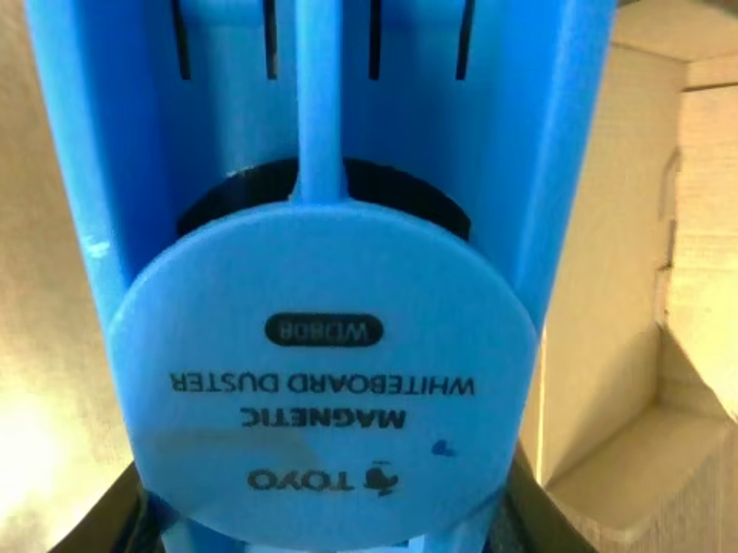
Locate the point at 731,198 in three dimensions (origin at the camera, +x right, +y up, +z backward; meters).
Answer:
(0.189, 0.041, -0.277)

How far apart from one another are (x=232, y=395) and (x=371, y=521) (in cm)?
2.7

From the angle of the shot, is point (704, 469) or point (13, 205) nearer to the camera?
point (13, 205)

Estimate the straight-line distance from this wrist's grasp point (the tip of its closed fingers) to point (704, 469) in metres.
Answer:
0.390

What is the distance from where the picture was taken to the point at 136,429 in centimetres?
6.1

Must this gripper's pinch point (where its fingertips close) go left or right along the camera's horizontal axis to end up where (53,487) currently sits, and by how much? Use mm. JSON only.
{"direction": "left", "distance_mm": 183}

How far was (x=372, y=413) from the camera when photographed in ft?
0.204

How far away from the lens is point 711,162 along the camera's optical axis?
0.283m

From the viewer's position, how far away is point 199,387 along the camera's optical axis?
59 millimetres

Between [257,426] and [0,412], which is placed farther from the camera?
[0,412]

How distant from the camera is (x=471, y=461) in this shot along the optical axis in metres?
0.066

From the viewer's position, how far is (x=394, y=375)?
0.197 feet

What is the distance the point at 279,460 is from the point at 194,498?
0.014 metres

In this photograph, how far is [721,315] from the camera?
28.0 centimetres

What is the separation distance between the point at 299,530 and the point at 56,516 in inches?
12.08

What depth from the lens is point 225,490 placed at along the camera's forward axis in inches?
2.58

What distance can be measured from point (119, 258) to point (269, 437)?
0.029 metres

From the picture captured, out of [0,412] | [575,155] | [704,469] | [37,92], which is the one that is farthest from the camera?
[704,469]

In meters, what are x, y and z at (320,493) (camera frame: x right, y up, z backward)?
(-0.007, -0.029, -0.067)

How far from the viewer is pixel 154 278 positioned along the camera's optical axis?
5.3 centimetres

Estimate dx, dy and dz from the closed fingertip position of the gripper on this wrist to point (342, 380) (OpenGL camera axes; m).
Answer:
(0.005, 0.022, 0.035)

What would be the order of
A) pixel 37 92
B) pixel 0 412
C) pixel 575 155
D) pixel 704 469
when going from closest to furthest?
pixel 575 155 → pixel 37 92 → pixel 0 412 → pixel 704 469

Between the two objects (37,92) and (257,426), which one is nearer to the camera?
(257,426)

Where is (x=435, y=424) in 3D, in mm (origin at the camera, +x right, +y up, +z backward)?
(8, -19, -63)

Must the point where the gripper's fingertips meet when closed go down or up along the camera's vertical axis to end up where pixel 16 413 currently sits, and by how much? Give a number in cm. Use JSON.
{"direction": "down", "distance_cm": 4.6}

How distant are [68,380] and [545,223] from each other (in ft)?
0.987

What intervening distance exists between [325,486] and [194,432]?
0.019 m
